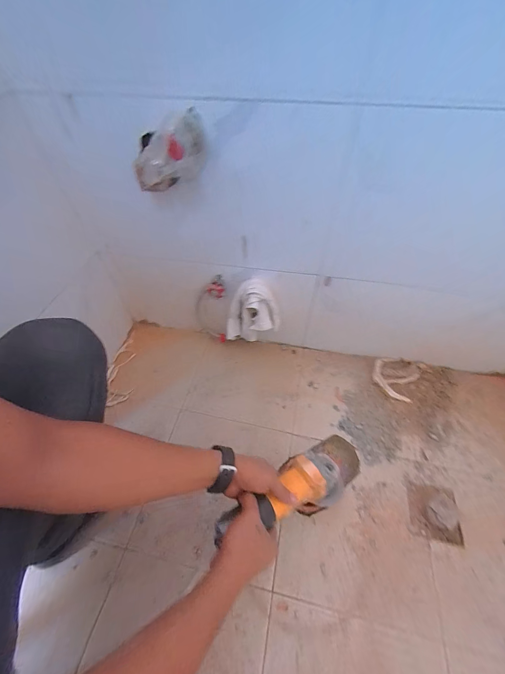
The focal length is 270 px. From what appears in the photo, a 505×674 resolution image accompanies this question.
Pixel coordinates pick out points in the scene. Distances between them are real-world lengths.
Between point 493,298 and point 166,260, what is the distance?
774mm

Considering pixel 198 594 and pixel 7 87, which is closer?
pixel 198 594

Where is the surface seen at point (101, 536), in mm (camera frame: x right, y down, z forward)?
(-311, 410, 550)

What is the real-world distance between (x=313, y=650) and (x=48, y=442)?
22.02 inches

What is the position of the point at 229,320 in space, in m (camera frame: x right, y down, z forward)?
(-0.062, -0.045, 0.711)

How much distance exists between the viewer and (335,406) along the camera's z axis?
2.382 feet

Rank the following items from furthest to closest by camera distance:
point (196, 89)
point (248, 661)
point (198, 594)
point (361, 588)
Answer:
1. point (361, 588)
2. point (248, 661)
3. point (196, 89)
4. point (198, 594)

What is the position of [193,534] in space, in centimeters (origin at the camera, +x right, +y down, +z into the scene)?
(-12.2, 41.1, 55.5)

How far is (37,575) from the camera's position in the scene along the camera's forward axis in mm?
513

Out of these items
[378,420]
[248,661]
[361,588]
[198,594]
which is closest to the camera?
[198,594]

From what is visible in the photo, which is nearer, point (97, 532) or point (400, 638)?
point (400, 638)

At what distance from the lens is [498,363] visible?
74.2 cm

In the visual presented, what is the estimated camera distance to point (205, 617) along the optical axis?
0.959 feet

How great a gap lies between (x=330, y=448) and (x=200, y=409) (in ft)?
1.188

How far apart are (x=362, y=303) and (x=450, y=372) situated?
36.3 cm

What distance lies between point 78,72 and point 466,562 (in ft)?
3.868

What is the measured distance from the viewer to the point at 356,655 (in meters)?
0.452

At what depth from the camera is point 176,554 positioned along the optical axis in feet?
1.767

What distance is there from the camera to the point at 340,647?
458 mm

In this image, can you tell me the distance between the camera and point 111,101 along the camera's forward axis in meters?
0.496

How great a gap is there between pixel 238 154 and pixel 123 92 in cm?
21.0

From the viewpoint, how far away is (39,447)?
27.3 cm
